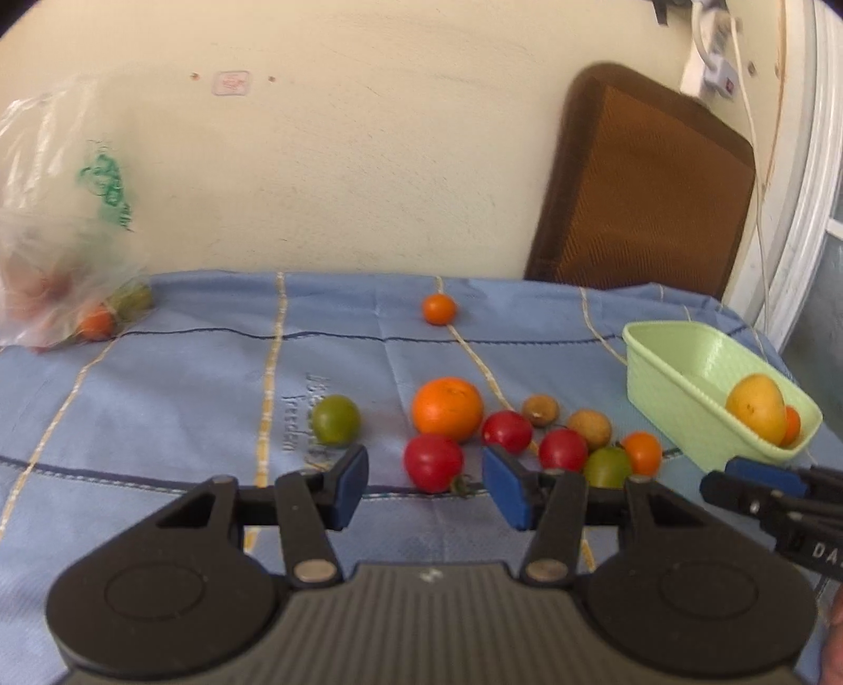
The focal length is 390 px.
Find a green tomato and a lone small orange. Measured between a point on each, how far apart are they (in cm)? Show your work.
Green tomato: pixel (336, 419), depth ≈ 20.1 cm
Lone small orange: pixel (438, 309), depth ≈ 36.7 cm
Gap in the image plane ≈ 9.8 cm
Depth gap = 36.7 - 20.1 = 16.6 cm
Straight-line distance = √(gap in the image plane² + depth gap²) = √(9.8² + 16.6²) = 19.3 cm
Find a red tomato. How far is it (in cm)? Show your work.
Location: (433, 462)
Edges: (403, 453), (461, 473)
Size in the image = √((461 - 403)² + (473 - 453)²) = 61 px
Real size ≈ 3.0 cm
Distance = focal length · real size / size in the image = 390 · 3.0 / 61 = 19.2 cm
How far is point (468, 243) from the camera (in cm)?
40.5
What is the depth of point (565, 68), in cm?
30.5
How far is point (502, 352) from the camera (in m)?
0.338
